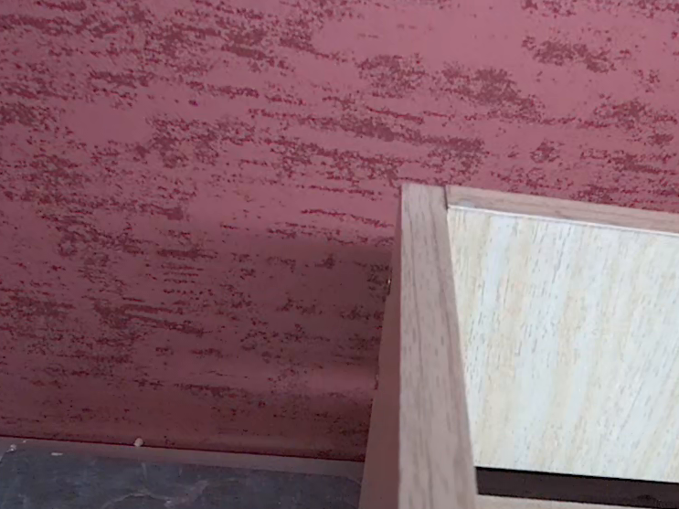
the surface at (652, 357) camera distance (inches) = 6.3
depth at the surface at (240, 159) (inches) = 16.5
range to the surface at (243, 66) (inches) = 15.3
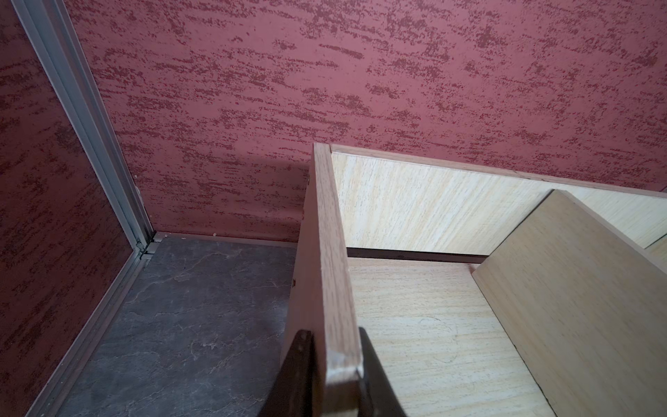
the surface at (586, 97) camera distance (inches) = 15.8
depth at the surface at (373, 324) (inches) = 7.6
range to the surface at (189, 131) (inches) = 15.5
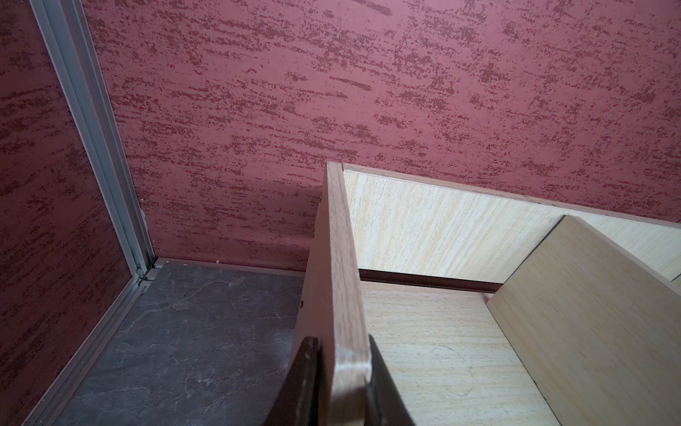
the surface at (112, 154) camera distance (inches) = 14.7
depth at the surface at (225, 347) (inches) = 15.5
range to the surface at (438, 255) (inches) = 8.0
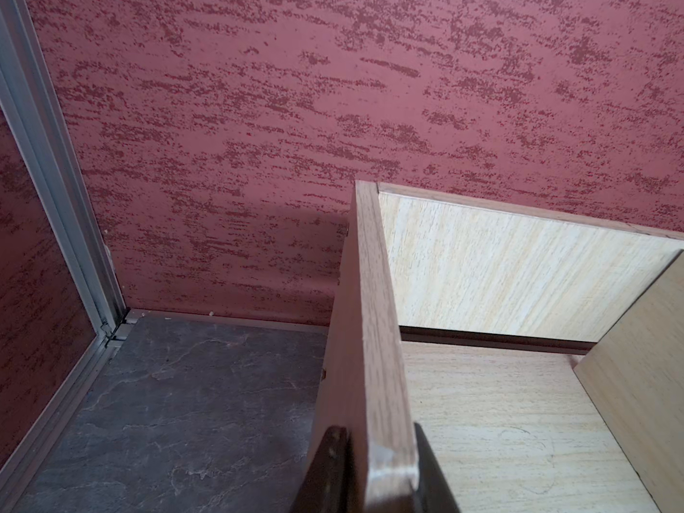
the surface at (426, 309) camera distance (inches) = 7.7
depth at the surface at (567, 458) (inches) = 7.2
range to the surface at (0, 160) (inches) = 14.2
